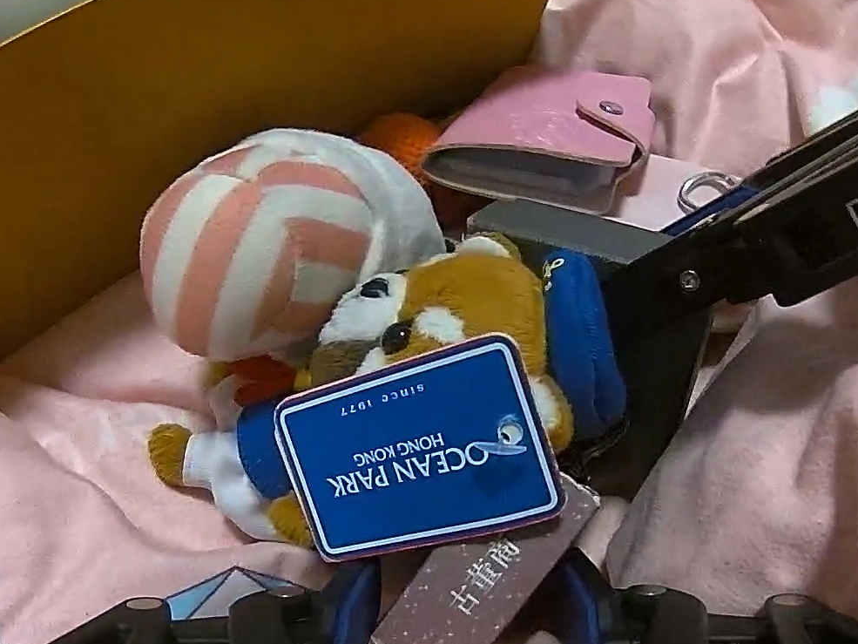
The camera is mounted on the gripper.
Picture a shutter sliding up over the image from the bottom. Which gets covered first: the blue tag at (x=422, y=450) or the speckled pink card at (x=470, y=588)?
the speckled pink card
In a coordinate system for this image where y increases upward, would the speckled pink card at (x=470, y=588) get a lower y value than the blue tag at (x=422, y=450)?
yes
